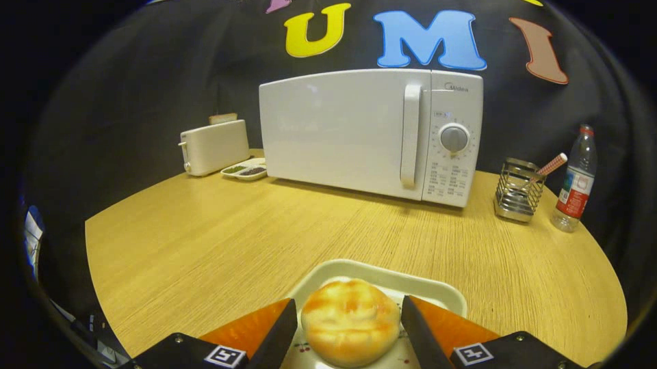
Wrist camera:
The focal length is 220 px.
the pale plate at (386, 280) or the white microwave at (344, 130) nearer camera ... pale plate
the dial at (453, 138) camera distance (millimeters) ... 277
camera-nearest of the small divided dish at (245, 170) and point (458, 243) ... point (458, 243)
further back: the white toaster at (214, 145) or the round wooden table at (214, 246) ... white toaster
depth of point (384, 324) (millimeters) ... 110
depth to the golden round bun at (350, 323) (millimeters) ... 110
